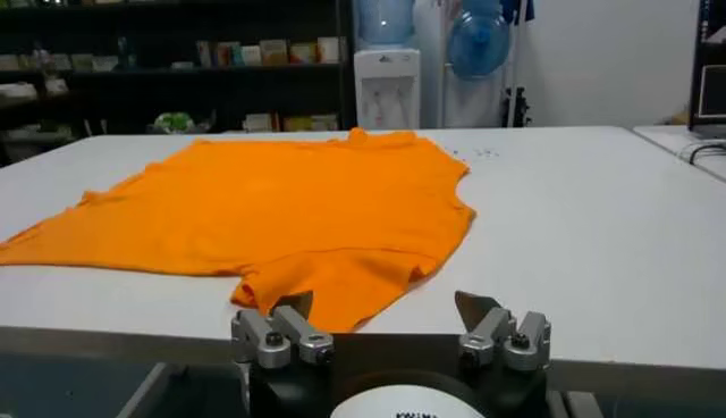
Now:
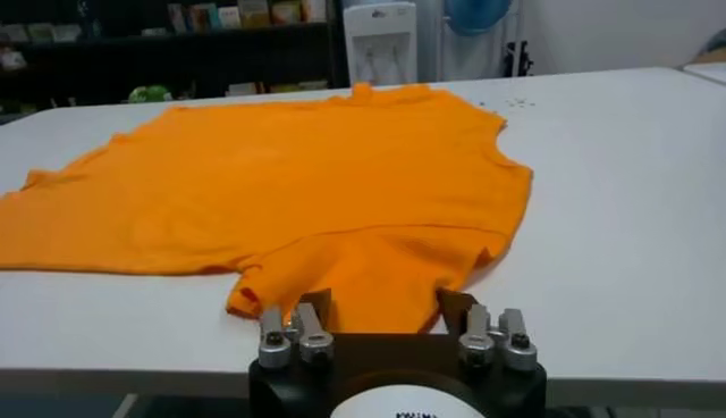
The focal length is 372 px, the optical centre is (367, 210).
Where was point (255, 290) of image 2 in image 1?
[253, 288]
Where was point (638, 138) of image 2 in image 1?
[570, 188]
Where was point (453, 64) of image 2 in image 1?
[455, 104]
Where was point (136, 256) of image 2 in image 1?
[166, 260]
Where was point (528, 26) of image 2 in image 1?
[525, 74]
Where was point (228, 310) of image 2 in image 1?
[232, 301]
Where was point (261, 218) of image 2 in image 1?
[261, 238]
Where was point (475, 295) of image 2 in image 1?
[406, 300]
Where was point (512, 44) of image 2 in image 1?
[509, 90]
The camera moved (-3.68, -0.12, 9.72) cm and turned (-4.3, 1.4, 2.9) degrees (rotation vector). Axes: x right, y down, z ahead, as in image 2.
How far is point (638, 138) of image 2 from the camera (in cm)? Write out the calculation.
Same point in image 1: (570, 188)
Lens distortion: small
Corrected for the turn = (570, 188) rotated by (4.3, -1.4, -2.9) degrees = (558, 150)
Parallax in x = 558 − 638 = -80 px
Pixels from centre = 558 − 367 = 191 px
Depth = (focal length × move right − pixels from centre × move ahead) / parallax = (372 × (-3.68) − 191 × 9.72) / (-80) = (-1368.96 − 1856.52) / (-80) = -3225.48 / (-80) = 40.3 cm
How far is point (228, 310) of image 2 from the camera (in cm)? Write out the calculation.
Same point in image 1: (232, 301)
Lens distortion: small
Corrected for the turn = (232, 301) rotated by (4.3, -1.4, -2.9) degrees = (228, 279)
Parallax in y = 279 − 310 = -31 px
Pixels from centre = 279 − 210 = 69 px
Depth = (focal length × move down − pixels from centre × move ahead) / parallax = (372 × (-0.12) − 69 × 9.72) / (-31) = (-44.64 − 670.68) / (-31) = -715.32 / (-31) = 23.1 cm
